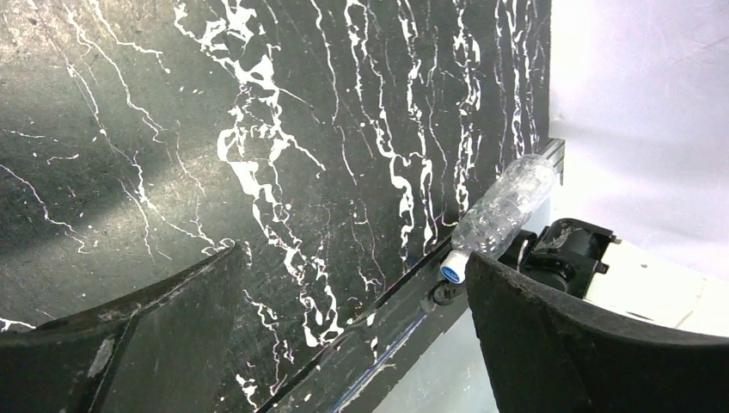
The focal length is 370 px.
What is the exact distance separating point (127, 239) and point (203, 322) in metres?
0.13

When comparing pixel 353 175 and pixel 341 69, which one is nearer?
pixel 341 69

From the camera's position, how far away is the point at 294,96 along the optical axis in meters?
0.27

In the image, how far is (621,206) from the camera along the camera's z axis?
66.2 centimetres

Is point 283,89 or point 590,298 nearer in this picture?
point 283,89

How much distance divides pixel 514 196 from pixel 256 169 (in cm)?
33.4

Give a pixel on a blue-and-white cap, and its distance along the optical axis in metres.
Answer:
(454,266), 0.428 metres

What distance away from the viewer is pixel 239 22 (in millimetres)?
228

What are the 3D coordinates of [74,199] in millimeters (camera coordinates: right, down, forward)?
(-144, -6, 187)

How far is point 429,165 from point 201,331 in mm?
326

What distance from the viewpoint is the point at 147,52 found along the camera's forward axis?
19.7 centimetres

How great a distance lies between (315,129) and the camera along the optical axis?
0.28 m

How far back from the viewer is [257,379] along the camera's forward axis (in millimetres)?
295

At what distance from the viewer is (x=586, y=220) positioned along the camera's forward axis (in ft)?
2.36

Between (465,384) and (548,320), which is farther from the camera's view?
(465,384)

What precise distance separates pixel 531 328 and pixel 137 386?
0.09 metres

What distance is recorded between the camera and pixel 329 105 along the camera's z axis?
0.950 ft

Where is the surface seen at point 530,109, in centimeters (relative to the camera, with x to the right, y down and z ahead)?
(25.9, -15.0, 55.4)
